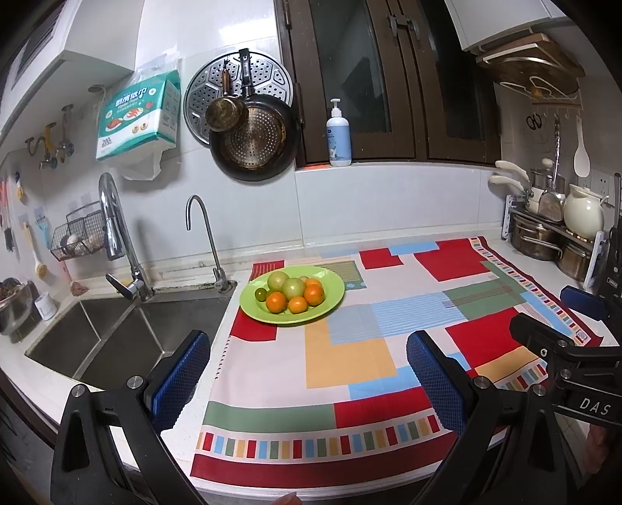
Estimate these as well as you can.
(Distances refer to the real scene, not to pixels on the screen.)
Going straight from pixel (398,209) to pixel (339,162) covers 213 millimeters.
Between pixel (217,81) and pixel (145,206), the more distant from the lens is pixel (145,206).
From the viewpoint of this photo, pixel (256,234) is 648 millimeters away.
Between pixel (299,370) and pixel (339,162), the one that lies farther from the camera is pixel (339,162).
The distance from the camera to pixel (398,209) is 632 millimeters.
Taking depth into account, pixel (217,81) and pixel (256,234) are 447 millimeters apart.
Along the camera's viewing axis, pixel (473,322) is 348 millimeters out.
